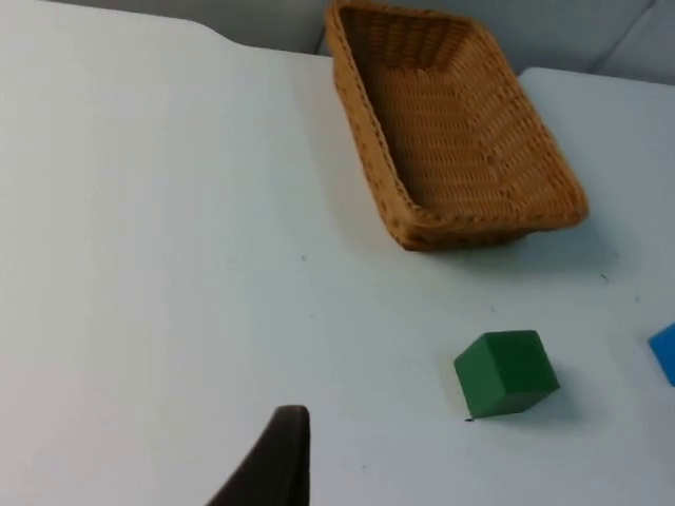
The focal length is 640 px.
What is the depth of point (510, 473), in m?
0.483
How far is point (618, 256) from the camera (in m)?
0.669
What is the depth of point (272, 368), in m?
0.469
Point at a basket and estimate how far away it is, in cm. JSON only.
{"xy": [464, 224], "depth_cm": 52.6}
